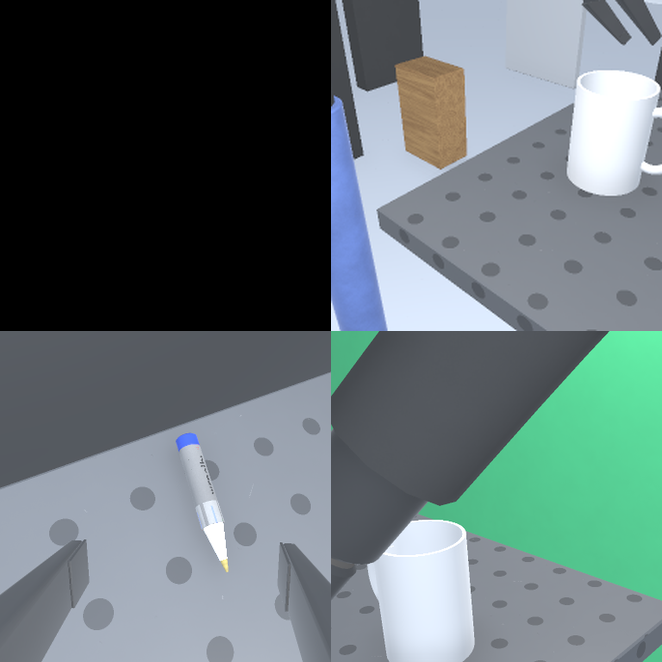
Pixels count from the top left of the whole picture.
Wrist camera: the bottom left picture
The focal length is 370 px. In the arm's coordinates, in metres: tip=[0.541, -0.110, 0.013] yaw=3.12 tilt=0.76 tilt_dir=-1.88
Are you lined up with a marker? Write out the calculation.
Marker: pixel (203, 494)
Where the gripper would land, going straight down: (148, 597)
Error right in the picture ≈ 0.029 m
Error up in the picture ≈ 0.062 m
Picture right, in the arm's axes = (cos(yaw), sin(yaw)) = (cos(3.12), sin(3.12)) = (-1.000, 0.022)
Picture up, in the arm's axes = (-sin(yaw), cos(yaw)) = (-0.022, -1.000)
Move = error right * picture right + error up * picture up = 0.029 * (-1.000, 0.022) + 0.062 * (-0.022, -1.000) = (-0.030, -0.061) m
Goal = tip + move = (0.541, -0.110) + (-0.030, -0.061) = (0.511, -0.171) m
Length of the move = sqrt((-0.030)^2 + (-0.061)^2) = 0.068 m
Lined up (within 0.02 m)? 0.068 >= 0.02, so no
